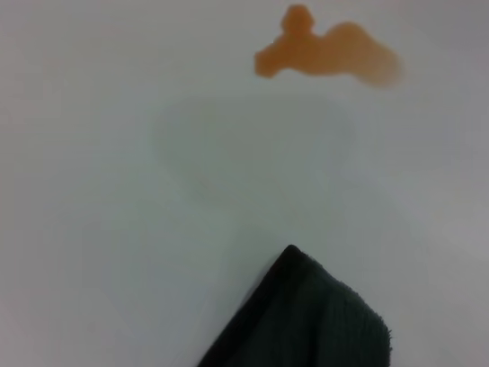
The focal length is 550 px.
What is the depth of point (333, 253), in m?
0.251
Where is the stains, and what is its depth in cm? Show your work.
Position in the image: (324, 55)
Opposite edges: (275, 40), (391, 49)
Size in pixels = √((391 - 275)² + (49 - 40)²) = 116 px
Real size ≈ 6.8 cm
Distance = focal length × real size / size in pixels = 550 × 6.8 / 116 = 32.2 cm
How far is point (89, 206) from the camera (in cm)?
24.8
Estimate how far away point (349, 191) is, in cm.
26.9
